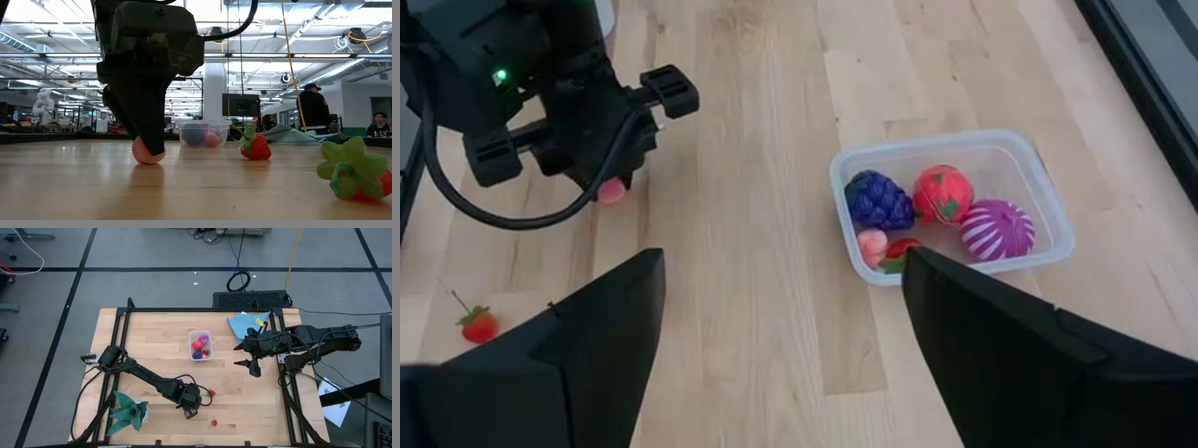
left or right to line up w/ the tupperware at x=955, y=217?
right

